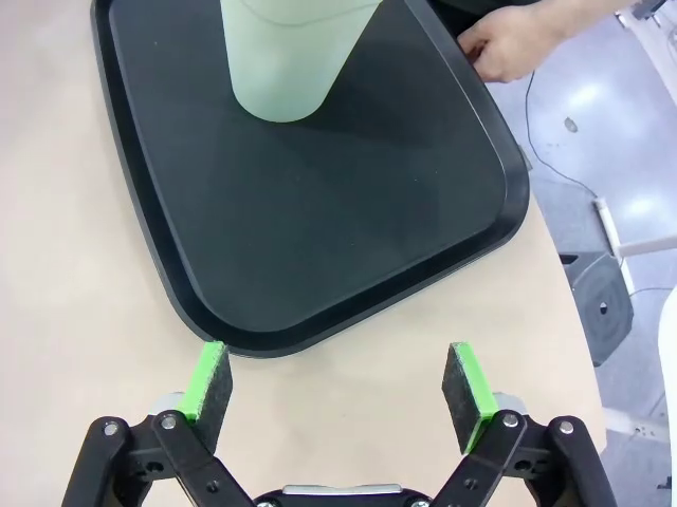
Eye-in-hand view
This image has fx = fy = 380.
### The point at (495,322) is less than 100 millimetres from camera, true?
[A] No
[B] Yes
A

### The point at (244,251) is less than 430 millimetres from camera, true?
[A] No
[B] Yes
B

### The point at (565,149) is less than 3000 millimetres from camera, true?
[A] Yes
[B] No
A

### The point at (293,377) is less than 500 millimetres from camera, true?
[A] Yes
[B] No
A

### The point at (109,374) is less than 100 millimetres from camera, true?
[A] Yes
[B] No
B

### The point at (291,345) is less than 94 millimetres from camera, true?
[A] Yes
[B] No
B

